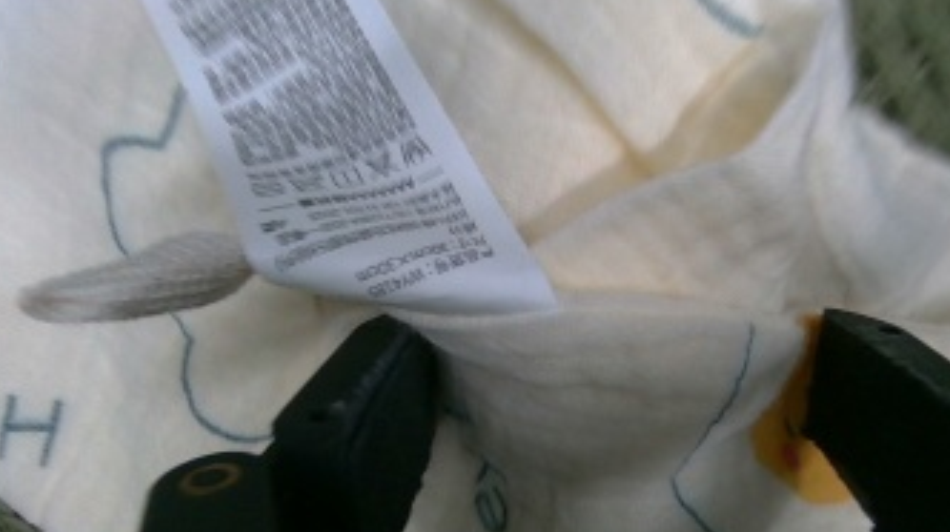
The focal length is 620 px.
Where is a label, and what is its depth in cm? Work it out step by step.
Location: (350, 141)
Edge pixels: (236, 198), (427, 84)
Span in the image = sqrt((427 - 236)^2 + (198 - 84)^2) = 222 px
Real span: about 3.2 cm
Depth = focal length * real span / span in the image = 620 * 3.2 / 222 = 8.9 cm
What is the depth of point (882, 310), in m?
0.10
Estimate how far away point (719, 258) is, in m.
0.09
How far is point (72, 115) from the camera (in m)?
0.11
